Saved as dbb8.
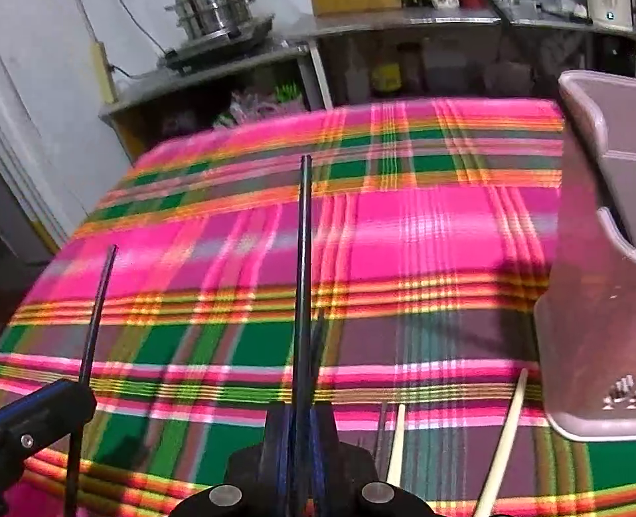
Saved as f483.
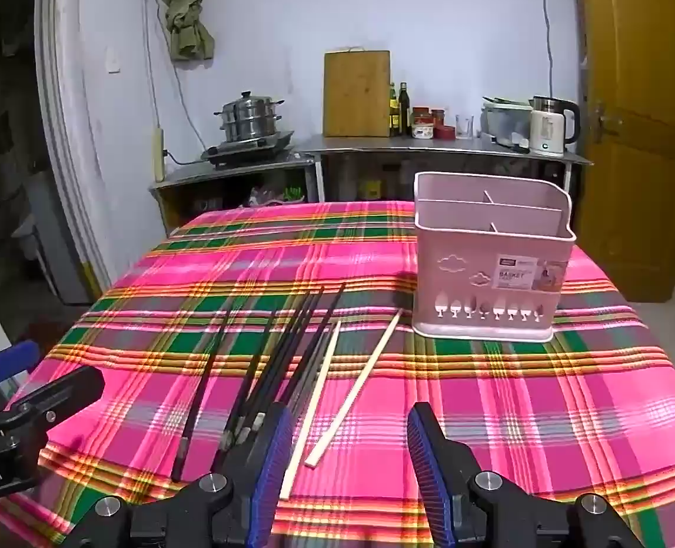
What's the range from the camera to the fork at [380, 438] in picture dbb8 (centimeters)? About 18.4 centimetres
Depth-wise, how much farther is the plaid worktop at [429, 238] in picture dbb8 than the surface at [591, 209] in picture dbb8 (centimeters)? About 15.9 centimetres
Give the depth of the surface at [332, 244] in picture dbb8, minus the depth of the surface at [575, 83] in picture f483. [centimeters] -107.5 centimetres
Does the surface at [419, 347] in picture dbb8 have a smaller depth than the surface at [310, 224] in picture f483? Yes
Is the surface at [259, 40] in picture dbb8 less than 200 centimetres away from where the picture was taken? Yes
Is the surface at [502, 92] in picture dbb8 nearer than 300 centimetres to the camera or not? Yes
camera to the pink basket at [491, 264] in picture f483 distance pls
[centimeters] About 29.6 centimetres
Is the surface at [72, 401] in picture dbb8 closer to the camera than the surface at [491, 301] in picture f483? Yes
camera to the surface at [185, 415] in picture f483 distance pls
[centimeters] About 27.7 centimetres
